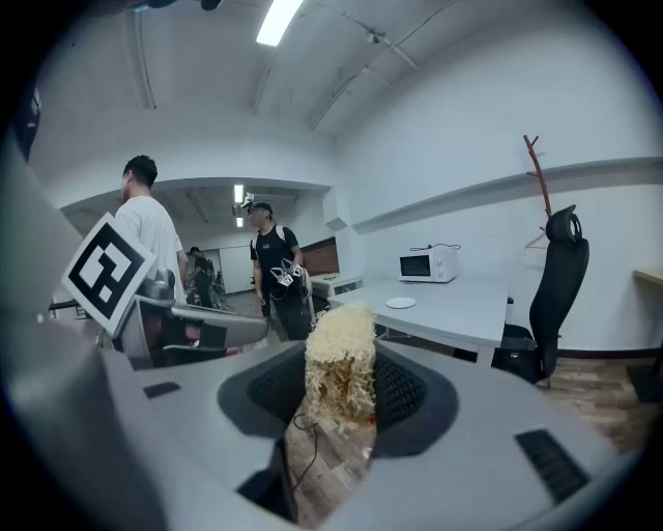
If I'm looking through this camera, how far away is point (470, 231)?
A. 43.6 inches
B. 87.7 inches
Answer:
A. 43.6 inches
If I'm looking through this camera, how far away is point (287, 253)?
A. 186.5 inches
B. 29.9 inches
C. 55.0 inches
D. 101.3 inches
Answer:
C. 55.0 inches
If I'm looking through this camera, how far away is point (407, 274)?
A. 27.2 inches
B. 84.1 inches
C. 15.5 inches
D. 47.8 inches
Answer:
D. 47.8 inches
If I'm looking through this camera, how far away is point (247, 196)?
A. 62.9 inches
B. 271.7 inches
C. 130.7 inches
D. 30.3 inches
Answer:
C. 130.7 inches
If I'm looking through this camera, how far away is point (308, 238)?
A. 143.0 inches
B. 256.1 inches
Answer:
A. 143.0 inches
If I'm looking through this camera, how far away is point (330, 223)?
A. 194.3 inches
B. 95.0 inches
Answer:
B. 95.0 inches
